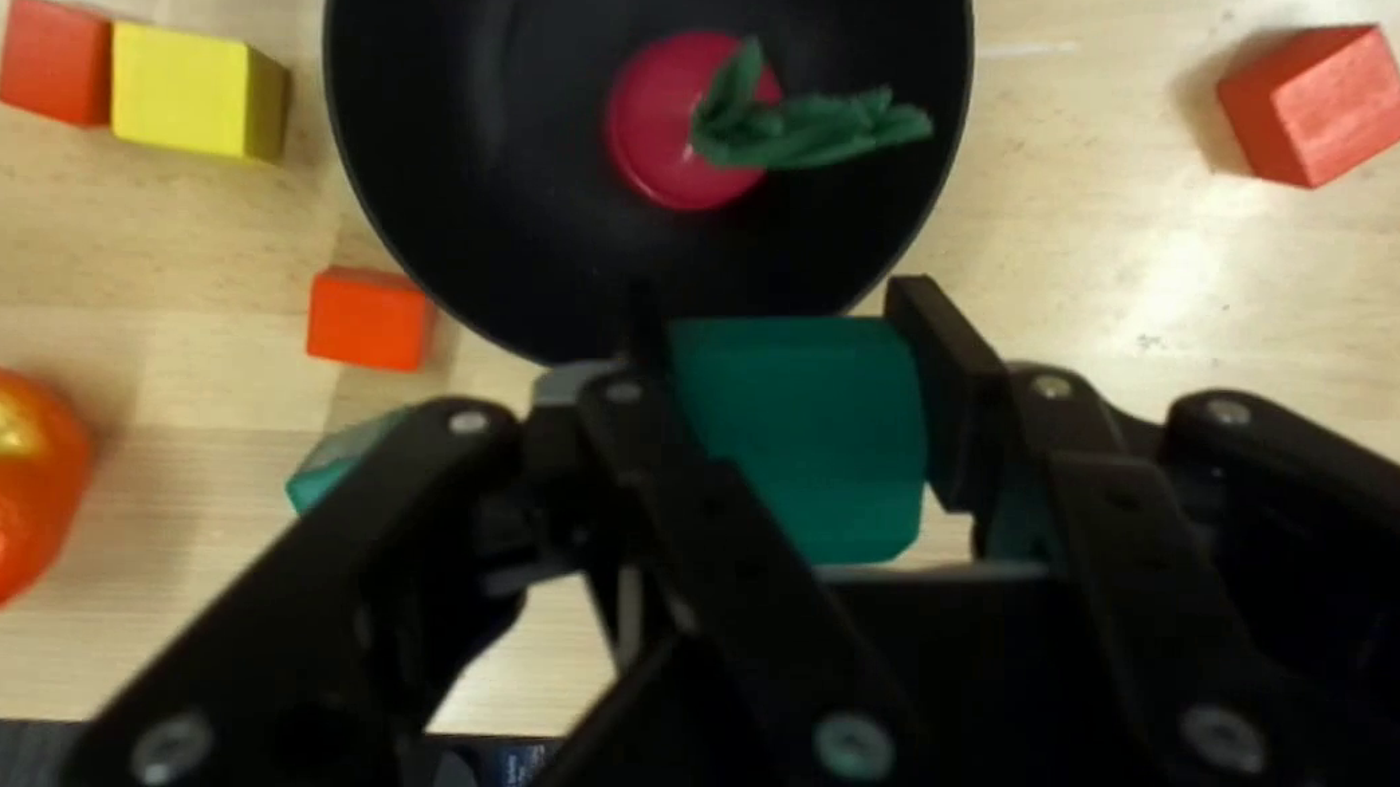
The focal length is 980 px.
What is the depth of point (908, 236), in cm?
26.9
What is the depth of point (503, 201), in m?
0.32
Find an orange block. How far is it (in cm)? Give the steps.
Position in the image: (1318, 105)
Edges: (1288, 42), (1351, 169)
Size in pixels = sqrt((1351 - 1288)^2 + (169 - 42)^2) = 142 px
Real size: about 4.4 cm
Distance = focal length * real size / size in pixels = 980 * 4.4 / 142 = 30.4 cm
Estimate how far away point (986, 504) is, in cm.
13.0
